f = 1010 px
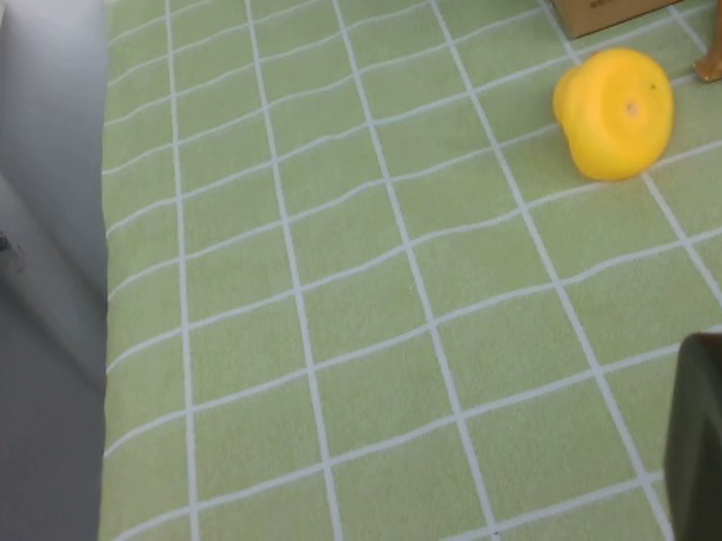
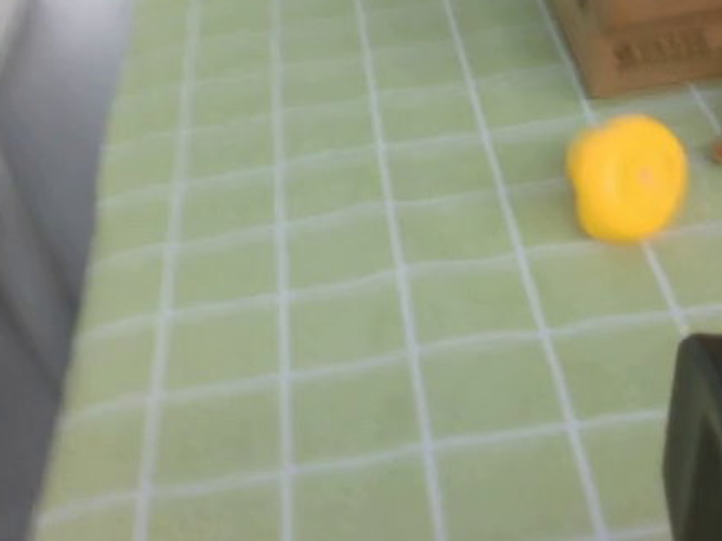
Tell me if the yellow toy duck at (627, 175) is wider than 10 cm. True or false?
False.
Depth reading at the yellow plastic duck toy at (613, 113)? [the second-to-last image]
36.7 cm.
